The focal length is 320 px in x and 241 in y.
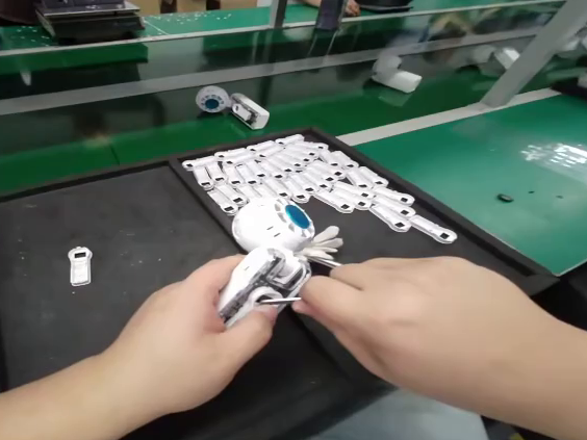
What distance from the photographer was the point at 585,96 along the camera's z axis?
0.925 metres

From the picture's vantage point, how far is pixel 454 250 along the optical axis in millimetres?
455

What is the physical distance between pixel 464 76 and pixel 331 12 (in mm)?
530

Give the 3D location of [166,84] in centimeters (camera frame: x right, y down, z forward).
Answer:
(-45.4, -65.6, 106.5)

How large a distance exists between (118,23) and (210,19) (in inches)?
16.39

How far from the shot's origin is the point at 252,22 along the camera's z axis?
111.7 centimetres

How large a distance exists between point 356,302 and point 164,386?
118 millimetres

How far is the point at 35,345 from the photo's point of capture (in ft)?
0.839

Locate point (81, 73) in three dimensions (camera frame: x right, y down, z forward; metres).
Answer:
(-0.749, -0.703, 0.980)

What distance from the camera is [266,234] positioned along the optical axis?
0.794ft

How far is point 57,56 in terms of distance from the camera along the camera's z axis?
81.0 centimetres

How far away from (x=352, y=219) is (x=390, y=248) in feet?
0.213

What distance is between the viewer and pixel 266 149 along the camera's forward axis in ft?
1.725

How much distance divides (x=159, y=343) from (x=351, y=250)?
0.946 feet

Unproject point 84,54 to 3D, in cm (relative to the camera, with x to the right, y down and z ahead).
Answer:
(-63.1, -67.5, 83.0)

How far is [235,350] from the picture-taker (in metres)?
0.189

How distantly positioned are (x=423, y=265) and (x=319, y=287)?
0.056 metres

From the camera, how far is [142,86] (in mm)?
1041
